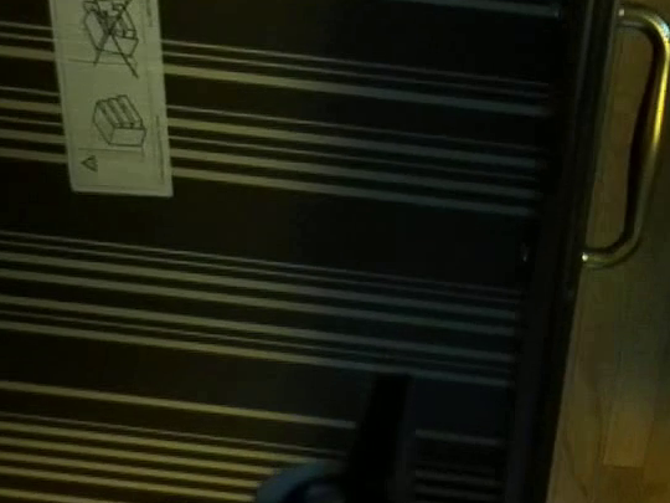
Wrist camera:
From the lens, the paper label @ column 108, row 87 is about 440 mm away.
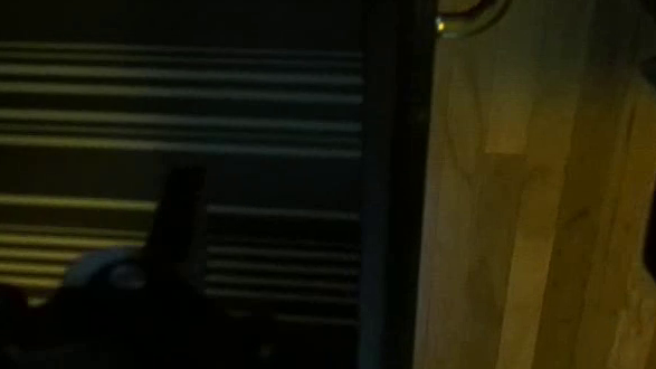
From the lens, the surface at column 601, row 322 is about 1467 mm away.
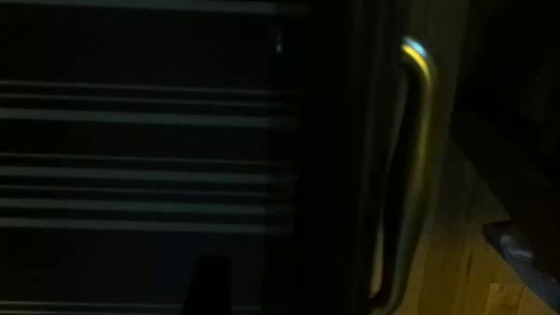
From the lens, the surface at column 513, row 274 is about 1237 mm away.
